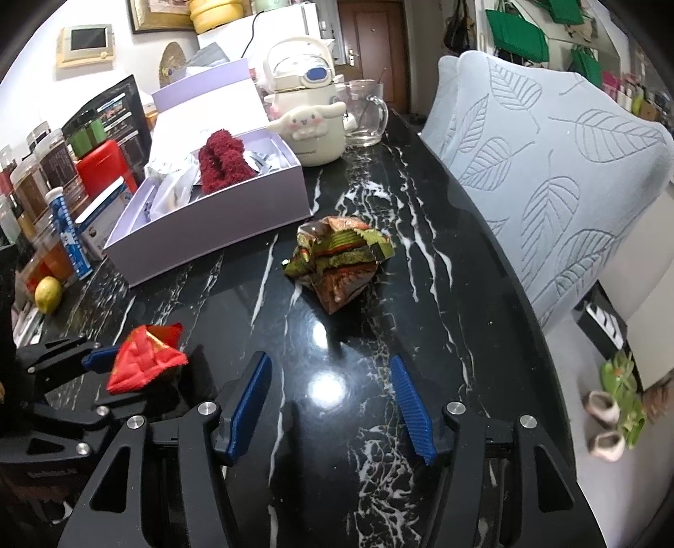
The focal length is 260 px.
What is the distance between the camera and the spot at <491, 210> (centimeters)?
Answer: The camera is separated from the spot at <491, 210> by 32.9 centimeters.
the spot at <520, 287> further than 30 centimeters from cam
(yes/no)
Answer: No.
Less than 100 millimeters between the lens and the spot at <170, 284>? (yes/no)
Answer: No.
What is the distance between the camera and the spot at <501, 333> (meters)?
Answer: The spot at <501, 333> has a depth from the camera of 0.151 meters.
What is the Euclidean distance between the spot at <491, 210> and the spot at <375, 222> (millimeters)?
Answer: distance from the spot at <491, 210> to the spot at <375, 222> is roughly 229 millimeters
